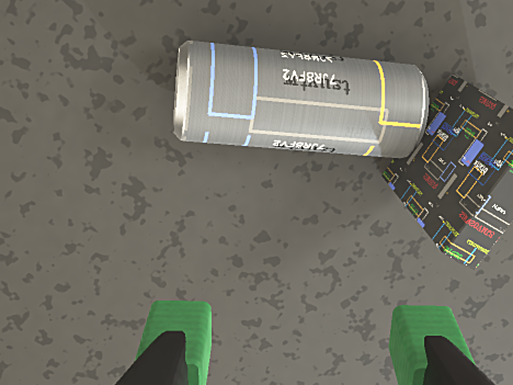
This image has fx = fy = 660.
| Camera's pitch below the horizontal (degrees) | 66° |
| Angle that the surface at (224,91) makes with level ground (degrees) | 18° |
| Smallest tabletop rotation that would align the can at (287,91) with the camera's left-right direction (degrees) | 7° |
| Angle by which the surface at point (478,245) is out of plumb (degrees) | 90° |
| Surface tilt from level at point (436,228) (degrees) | 90° |
